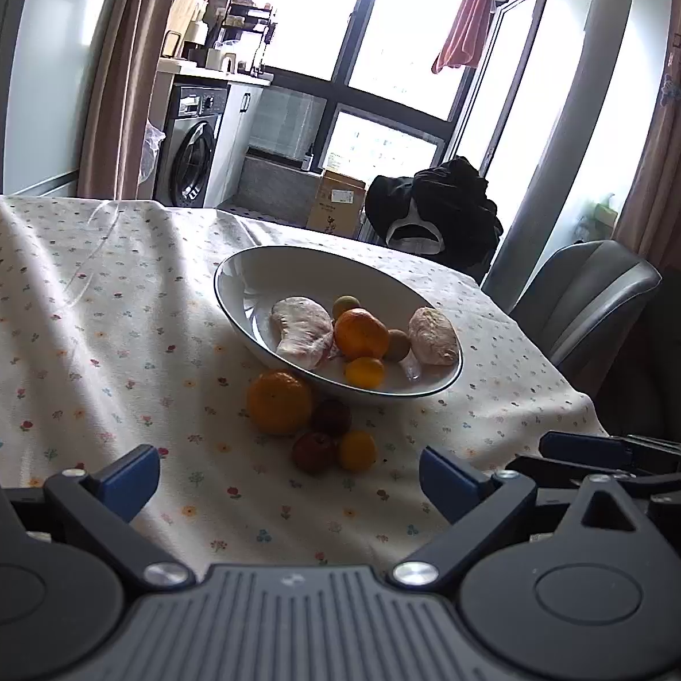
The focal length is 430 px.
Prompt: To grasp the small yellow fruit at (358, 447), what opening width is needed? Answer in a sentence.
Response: It's about 0.023 m across.

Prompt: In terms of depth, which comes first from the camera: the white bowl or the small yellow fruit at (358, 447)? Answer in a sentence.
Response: The small yellow fruit is nearer.

